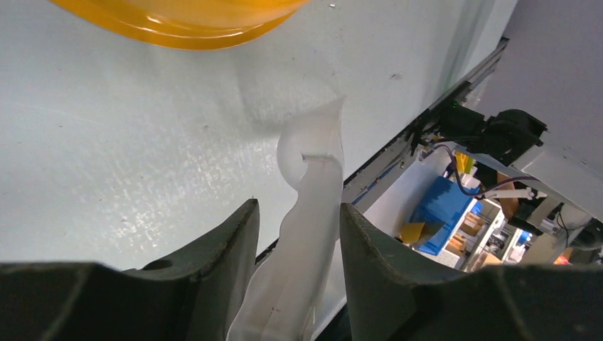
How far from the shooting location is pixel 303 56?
8.24 inches

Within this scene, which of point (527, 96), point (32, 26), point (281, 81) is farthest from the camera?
point (527, 96)

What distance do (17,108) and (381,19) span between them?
249 millimetres

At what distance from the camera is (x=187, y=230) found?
0.210 meters

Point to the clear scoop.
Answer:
(313, 213)

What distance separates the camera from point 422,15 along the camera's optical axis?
31.1 cm

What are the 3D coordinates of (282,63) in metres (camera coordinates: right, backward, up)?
(-0.014, -0.197, 0.070)

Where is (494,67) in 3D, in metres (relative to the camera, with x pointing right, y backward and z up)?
(0.459, -0.729, 0.251)

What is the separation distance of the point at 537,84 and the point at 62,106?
88.0cm

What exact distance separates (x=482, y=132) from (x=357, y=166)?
0.853ft

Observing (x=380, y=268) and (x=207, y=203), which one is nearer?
(x=380, y=268)

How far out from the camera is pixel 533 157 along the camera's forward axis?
464mm

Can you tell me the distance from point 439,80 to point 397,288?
0.479m

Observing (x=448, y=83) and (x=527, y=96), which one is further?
(x=527, y=96)

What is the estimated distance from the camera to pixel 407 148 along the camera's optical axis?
506mm

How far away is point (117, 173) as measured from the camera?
15.0 centimetres

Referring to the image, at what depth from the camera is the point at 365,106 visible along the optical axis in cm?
31.9

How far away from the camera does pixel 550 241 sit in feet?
3.105
